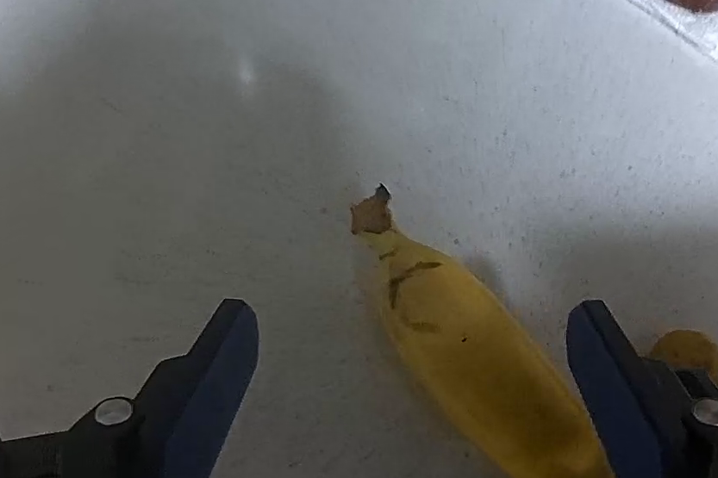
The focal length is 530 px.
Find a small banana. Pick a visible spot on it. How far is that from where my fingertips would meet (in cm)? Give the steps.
Where the fingertips would meet: at (410, 308), depth ≈ 13.1 cm
Small banana: at (472, 356), depth ≈ 12.7 cm
Ahead = object depth - fingertip depth = 12.7 - 13.1 = -0.4 cm
Right of the fingertips ≈ 1.5 cm
Down from the fingertips ≈ 1.2 cm
Straight-line distance = sqrt(ahead^2 + right^2 + down^2) = sqrt((-0.4)^2 + 1.5^2 + 1.2^2) = 2.0 cm
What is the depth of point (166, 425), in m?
0.067
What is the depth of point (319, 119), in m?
0.186
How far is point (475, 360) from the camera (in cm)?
12.6
